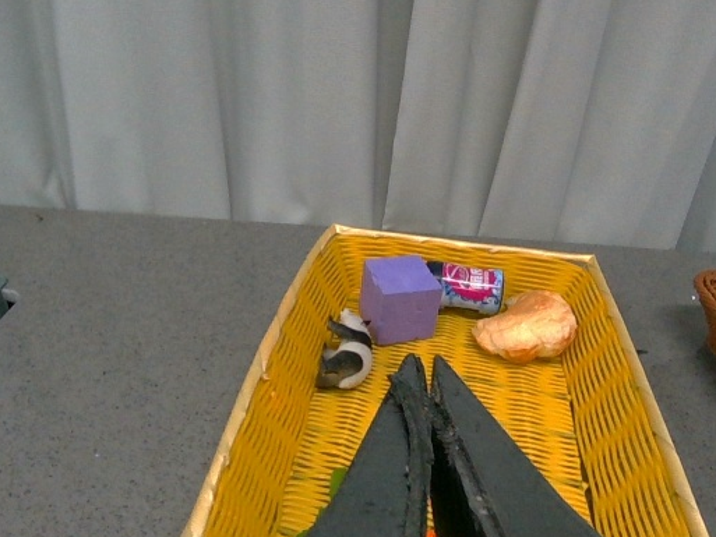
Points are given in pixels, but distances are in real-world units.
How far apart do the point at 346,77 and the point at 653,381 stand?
0.442m

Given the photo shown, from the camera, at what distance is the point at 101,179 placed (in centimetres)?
71.2

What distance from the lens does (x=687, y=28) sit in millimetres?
586

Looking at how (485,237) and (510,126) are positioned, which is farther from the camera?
(485,237)

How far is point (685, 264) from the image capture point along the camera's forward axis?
69.7 cm

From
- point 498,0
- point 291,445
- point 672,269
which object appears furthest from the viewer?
point 672,269

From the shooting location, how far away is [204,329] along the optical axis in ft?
1.779

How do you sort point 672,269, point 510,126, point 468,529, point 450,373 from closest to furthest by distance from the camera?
point 468,529 < point 450,373 < point 510,126 < point 672,269

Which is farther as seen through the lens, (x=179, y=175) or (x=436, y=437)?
(x=179, y=175)

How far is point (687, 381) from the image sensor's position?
51.3 cm

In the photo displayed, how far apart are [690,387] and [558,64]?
350mm

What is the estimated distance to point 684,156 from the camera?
66.2cm

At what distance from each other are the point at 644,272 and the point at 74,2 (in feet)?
2.368

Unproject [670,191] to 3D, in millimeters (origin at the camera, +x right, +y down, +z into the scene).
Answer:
(392, -96, 689)

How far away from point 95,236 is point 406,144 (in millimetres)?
393

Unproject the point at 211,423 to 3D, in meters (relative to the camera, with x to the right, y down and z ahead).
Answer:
(-0.117, 0.124, 0.446)

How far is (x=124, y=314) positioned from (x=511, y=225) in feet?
1.544

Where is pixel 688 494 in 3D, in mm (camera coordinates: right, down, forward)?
(200, 137, 329)

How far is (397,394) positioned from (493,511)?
0.025 metres

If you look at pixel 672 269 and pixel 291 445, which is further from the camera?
pixel 672 269

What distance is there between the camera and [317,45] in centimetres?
60.4

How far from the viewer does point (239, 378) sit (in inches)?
19.25

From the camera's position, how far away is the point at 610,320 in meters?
0.481
